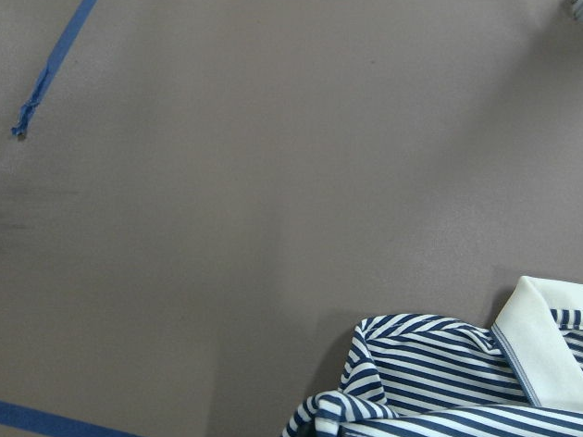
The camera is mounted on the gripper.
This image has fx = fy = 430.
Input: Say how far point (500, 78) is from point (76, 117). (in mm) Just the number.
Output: 306
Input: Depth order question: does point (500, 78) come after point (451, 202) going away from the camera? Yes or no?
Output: yes
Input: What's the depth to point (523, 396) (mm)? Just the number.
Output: 239
